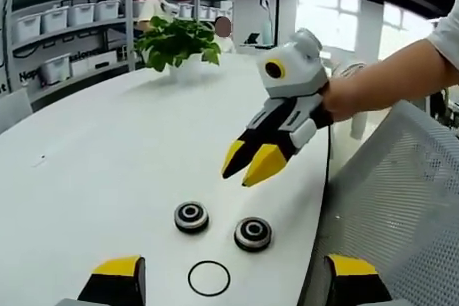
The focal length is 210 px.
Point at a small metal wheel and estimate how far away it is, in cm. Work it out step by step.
Location: (252, 234)
Opposite edges: (234, 234), (272, 234)
Size in pixels = 272 - 234 = 38 px
Real size ≈ 4.3 cm
Depth = focal length × real size / size in pixels = 210 × 4.3 / 38 = 23.8 cm
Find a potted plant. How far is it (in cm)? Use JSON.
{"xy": [170, 44], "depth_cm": 69.8}
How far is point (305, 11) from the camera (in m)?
4.074
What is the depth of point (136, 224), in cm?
24.5
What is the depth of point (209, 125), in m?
0.490
